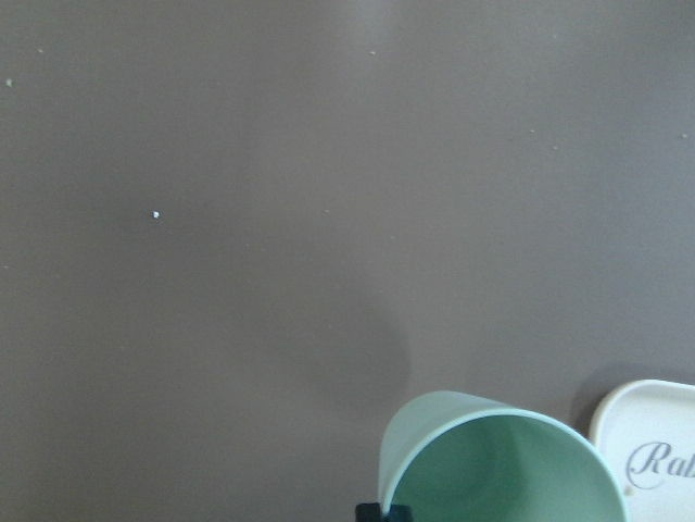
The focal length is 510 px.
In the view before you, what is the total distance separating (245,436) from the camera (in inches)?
10.75

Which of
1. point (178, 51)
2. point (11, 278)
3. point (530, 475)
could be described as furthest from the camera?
point (178, 51)

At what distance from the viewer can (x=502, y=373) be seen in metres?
0.29

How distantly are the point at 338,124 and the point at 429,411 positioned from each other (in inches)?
6.63

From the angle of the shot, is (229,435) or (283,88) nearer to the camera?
(229,435)

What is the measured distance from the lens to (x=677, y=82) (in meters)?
0.32

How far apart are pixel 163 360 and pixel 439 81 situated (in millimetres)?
227

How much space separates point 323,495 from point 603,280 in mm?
204

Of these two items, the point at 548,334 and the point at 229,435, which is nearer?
the point at 229,435

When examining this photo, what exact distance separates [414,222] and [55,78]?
8.65 inches

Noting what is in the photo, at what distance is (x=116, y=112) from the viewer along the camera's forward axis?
286 mm

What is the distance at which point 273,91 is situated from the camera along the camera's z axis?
296 millimetres

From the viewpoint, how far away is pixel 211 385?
0.27 meters

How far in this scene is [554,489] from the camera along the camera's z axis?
21.8 centimetres

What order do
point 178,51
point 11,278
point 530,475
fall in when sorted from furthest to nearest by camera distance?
point 178,51 > point 11,278 > point 530,475

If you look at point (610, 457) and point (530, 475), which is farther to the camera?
point (610, 457)

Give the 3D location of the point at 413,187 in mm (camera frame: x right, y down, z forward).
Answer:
(38, -45, 297)

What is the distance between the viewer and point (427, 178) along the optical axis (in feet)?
0.98

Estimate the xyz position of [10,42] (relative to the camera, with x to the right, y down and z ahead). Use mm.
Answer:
(-192, -126, 285)

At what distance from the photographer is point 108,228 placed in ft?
0.91

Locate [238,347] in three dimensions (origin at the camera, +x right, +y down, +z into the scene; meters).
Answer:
(-0.060, 0.046, 0.278)

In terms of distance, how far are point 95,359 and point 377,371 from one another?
0.501 feet

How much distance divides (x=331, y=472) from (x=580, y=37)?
303 millimetres
